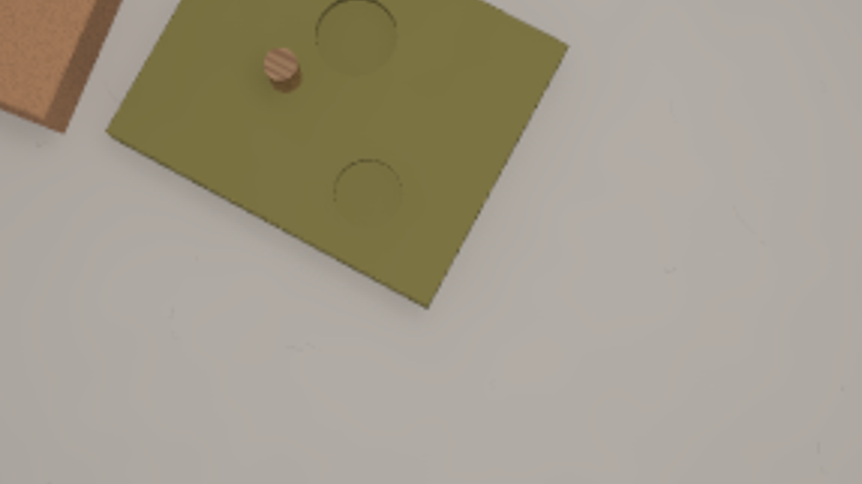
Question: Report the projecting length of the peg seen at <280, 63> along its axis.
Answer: 2cm

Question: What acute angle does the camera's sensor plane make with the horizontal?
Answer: 7°

